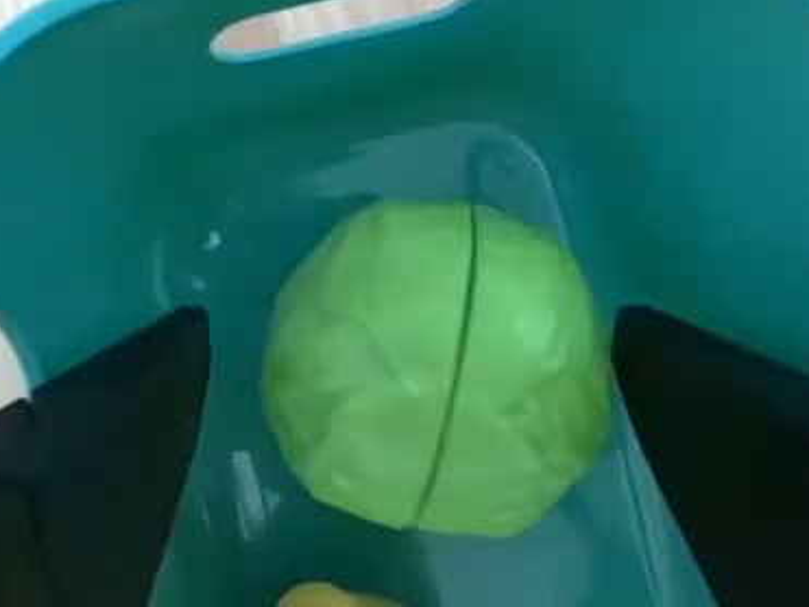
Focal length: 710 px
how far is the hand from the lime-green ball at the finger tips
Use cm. approximately 2.4 cm
